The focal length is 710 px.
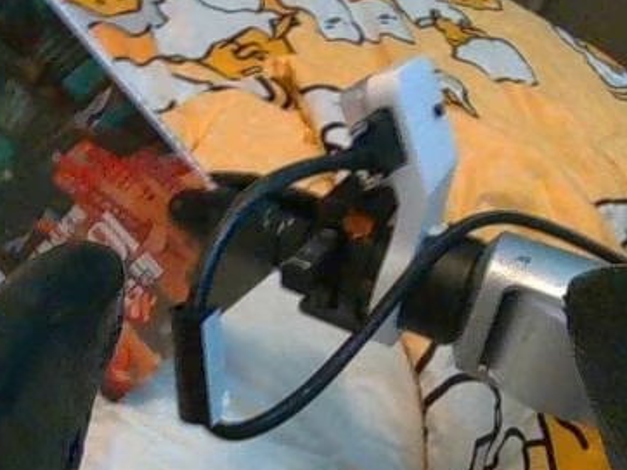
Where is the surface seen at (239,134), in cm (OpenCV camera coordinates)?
(-5.7, -7.8, 54.8)

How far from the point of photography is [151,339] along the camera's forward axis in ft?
1.169

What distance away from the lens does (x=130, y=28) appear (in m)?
0.663

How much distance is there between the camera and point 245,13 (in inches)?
30.07

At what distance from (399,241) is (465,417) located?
0.784 ft

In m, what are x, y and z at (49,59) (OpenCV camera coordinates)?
(-0.127, -0.084, 0.332)

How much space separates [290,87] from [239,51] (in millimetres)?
118

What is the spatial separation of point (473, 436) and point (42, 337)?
1.428 ft

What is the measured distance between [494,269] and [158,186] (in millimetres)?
156

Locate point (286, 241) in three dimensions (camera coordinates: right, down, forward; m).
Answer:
(-0.011, 0.003, 0.293)

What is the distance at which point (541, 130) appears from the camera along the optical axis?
2.537ft

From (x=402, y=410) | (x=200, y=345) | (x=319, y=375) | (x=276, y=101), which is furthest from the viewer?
(x=276, y=101)

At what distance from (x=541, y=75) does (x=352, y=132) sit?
0.700 metres

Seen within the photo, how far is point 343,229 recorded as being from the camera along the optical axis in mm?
281

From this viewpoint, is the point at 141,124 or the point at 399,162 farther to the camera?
the point at 141,124

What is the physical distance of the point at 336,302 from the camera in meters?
0.286

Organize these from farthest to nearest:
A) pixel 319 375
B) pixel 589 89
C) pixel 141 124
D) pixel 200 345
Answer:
pixel 589 89
pixel 141 124
pixel 319 375
pixel 200 345

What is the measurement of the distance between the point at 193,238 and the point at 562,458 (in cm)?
40.0

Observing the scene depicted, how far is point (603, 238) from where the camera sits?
0.591 meters

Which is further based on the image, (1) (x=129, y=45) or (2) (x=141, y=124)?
(1) (x=129, y=45)

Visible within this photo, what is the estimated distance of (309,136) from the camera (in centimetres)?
56.9

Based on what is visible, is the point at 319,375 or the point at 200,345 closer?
the point at 200,345

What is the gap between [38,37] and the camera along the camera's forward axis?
0.330 meters
